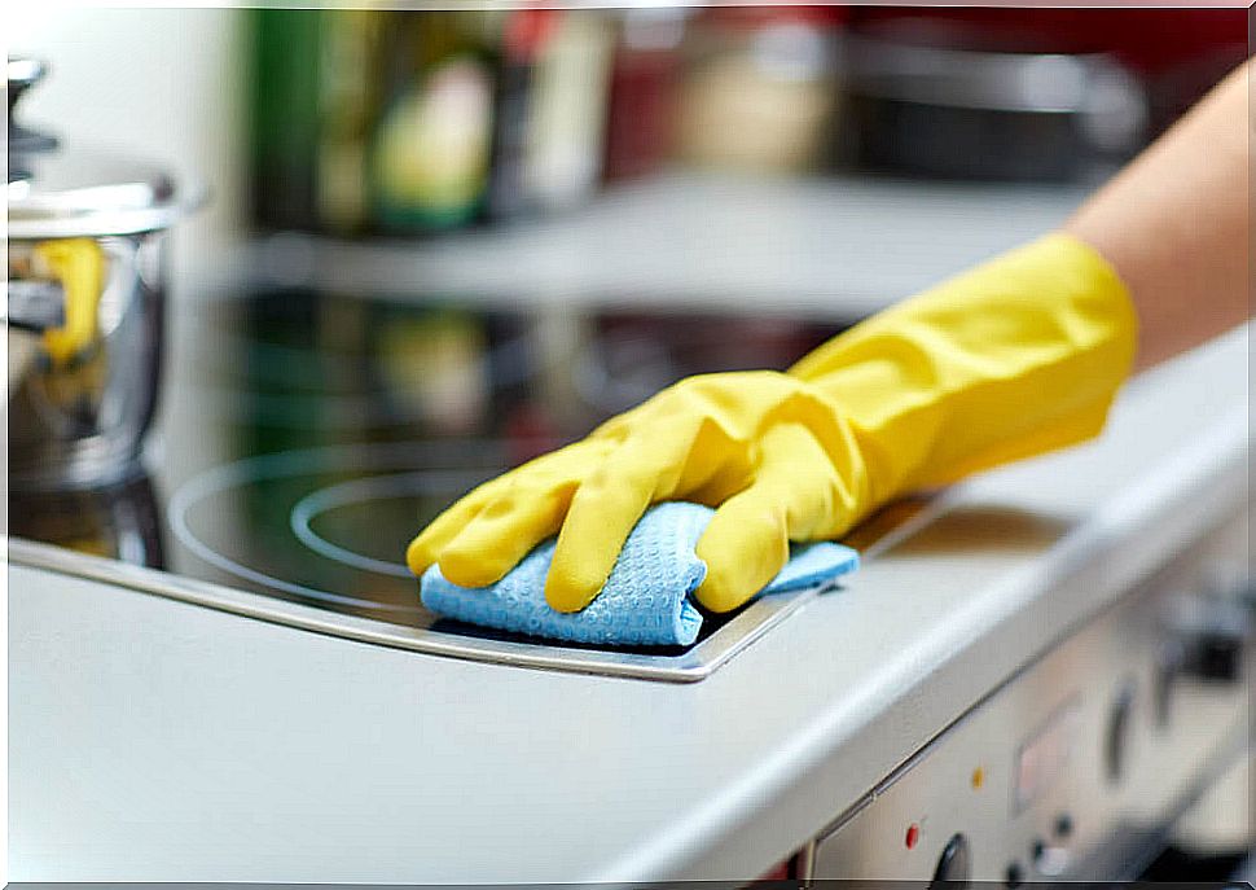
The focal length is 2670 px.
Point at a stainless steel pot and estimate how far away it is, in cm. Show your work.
Location: (80, 303)
Edges: (42, 66), (77, 486)
Apparent span = sqrt((77 - 42)**2 + (486 - 66)**2) = 421 px
Real span ~ 17.1 cm
Distance = focal length * real span / apparent span = 2670 * 17.1 / 421 = 108.4 cm
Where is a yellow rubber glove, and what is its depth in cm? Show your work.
Location: (816, 432)
Edges: (417, 571), (1132, 312)
Apparent span = sqrt((1132 - 417)**2 + (571 - 312)**2) = 760 px
Real span ~ 28.8 cm
Distance = focal length * real span / apparent span = 2670 * 28.8 / 760 = 101.2 cm
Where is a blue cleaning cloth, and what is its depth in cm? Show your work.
Location: (626, 591)
Edges: (431, 610), (855, 556)
Apparent span = sqrt((855 - 431)**2 + (610 - 556)**2) = 427 px
Real span ~ 14.6 cm
Distance = focal length * real span / apparent span = 2670 * 14.6 / 427 = 91.3 cm
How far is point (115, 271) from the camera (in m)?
1.088
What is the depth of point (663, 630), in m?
0.904
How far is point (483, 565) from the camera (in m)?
0.917
